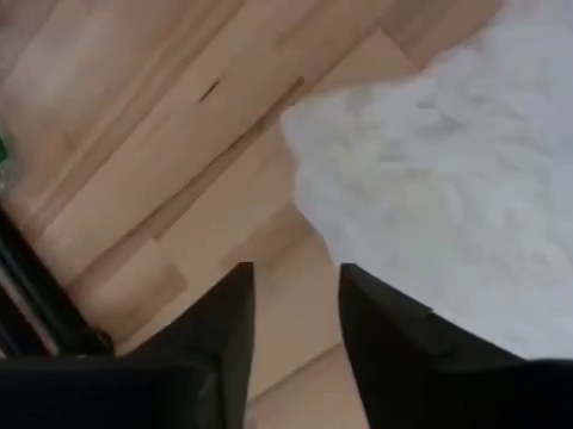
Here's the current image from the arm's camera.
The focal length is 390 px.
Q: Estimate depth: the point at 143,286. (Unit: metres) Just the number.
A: 0.285
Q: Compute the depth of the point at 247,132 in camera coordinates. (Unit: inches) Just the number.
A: 10.1
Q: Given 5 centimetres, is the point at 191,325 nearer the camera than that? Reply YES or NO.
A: NO.
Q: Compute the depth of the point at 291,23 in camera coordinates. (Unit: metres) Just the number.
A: 0.242
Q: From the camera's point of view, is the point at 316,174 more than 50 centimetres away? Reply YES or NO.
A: NO.
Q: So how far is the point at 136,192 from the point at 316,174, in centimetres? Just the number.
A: 13.3
